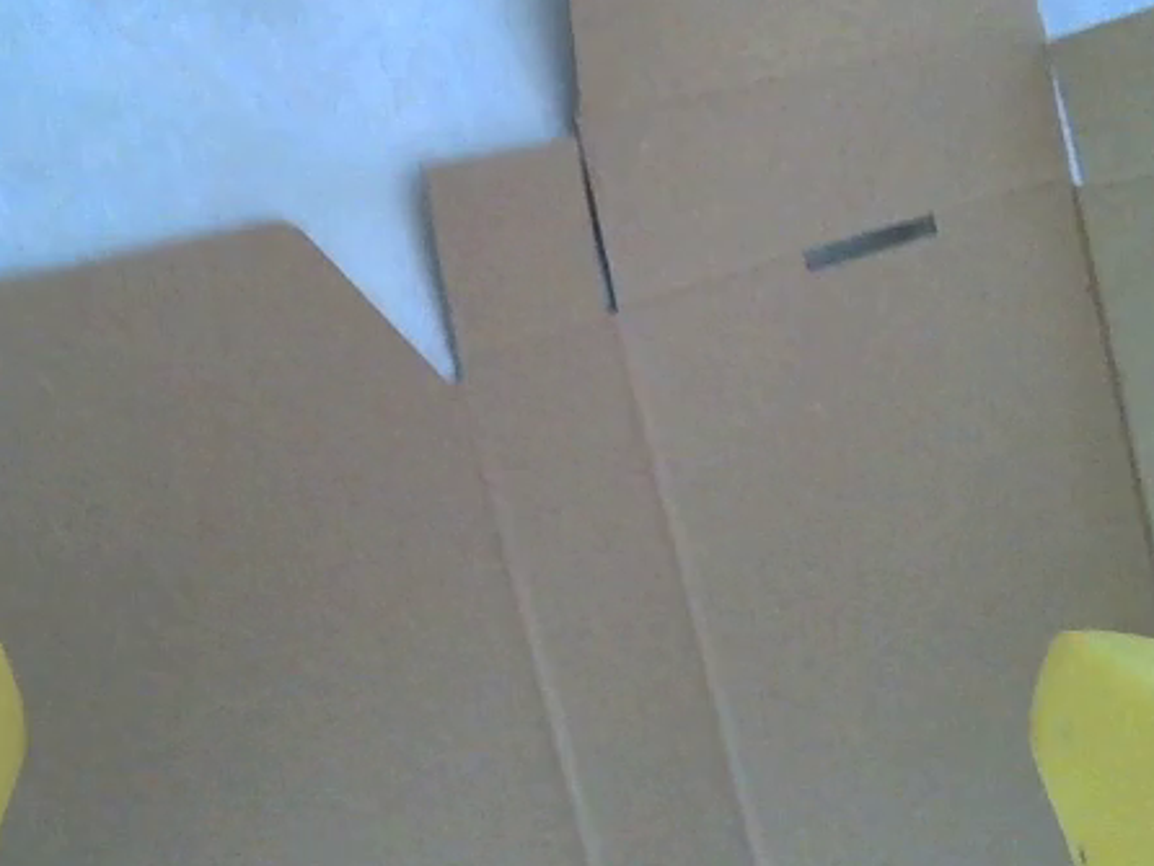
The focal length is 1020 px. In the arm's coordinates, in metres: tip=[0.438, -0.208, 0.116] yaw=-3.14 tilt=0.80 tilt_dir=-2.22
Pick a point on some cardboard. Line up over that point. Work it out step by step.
Cardboard: at (661, 619)
Going straight down, the gripper lands at: (225, 585)
Error right in the picture ≈ 0.093 m
Error up in the picture ≈ -0.013 m
Picture right, in the arm's axes = (cos(yaw), sin(yaw)) = (cos(-3.14), sin(-3.14)) = (-1.000, -0.002)
Picture up, in the arm's axes = (-sin(yaw), cos(yaw)) = (0.002, -1.000)
Move = error right × picture right + error up × picture up = 0.093 × (-1.000, -0.002) + (-0.013) × (0.002, -1.000) = (-0.093, 0.013) m
Target = tip + move = (0.438, -0.208) + (-0.093, 0.013) = (0.345, -0.195) m
Length of the move = √((-0.093)² + 0.013²) = 0.094 m
Lined up before moving (within 0.02 m)? 0.094 ≥ 0.02, so no
